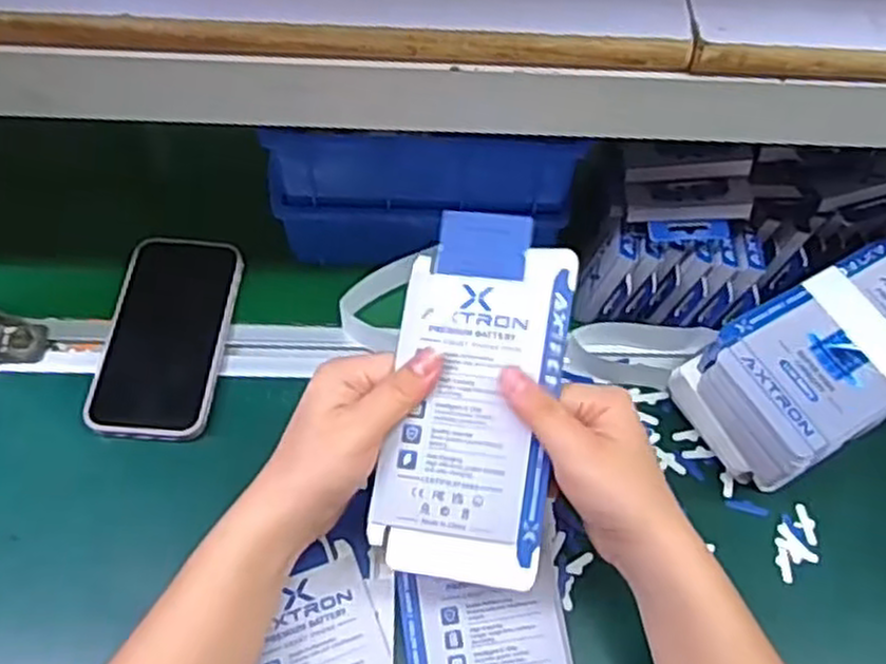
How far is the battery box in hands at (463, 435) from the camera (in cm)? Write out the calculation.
Endpoints: (499, 214), (448, 580)
True span ≈ 19.2 cm
Span in the image = √((499 - 448)² + (580 - 214)²) = 370 px
Focal length ≈ 800 px
Distance from the camera = focal length × true span / span in the image = 800 × 19.2 / 370 = 41.5 cm
